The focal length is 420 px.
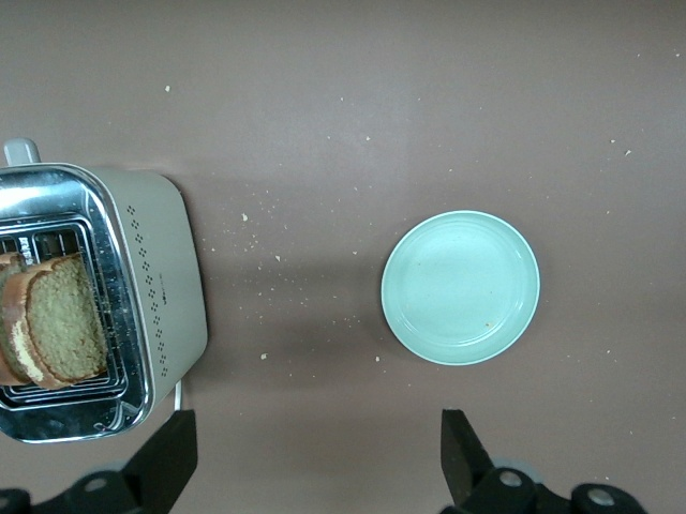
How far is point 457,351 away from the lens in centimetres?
54.1

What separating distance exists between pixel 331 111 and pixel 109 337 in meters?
0.342

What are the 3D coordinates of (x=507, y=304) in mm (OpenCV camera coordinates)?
(208, 56, 536)

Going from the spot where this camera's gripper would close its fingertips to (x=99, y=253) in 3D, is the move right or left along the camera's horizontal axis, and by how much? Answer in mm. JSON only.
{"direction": "left", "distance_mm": 195}

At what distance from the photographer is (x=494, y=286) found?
1.748 ft

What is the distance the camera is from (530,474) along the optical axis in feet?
1.917

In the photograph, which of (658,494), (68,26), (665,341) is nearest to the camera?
(68,26)

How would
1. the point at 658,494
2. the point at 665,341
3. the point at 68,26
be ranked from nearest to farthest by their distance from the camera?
the point at 68,26 < the point at 665,341 < the point at 658,494

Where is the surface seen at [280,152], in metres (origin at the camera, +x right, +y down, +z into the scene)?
(-0.081, -0.134, 0.509)

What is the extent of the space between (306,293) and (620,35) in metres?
0.490

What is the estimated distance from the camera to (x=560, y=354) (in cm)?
55.5

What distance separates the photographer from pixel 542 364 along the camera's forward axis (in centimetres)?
55.7

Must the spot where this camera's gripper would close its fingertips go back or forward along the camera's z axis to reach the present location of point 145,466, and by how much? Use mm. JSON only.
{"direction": "back", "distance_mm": 51}

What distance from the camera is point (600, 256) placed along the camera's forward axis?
53.2cm

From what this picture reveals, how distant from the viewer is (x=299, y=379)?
1.832 feet

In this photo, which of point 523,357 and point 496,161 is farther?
point 523,357

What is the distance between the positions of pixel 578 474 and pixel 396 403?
28.5cm

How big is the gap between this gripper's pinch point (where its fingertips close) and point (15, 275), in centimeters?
29.4

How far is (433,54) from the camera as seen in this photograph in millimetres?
491

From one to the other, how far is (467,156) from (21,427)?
54.0 cm

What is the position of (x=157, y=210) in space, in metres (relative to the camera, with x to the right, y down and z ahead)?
(-0.196, -0.053, 0.428)

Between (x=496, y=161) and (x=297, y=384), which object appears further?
(x=297, y=384)

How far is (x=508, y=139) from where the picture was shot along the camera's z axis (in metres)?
0.507

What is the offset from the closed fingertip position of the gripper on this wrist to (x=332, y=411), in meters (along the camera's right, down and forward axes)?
(-0.009, 0.143, 0.403)

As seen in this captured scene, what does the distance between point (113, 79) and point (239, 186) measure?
194 millimetres

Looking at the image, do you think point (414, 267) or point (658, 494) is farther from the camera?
point (658, 494)

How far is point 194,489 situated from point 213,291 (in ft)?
0.965
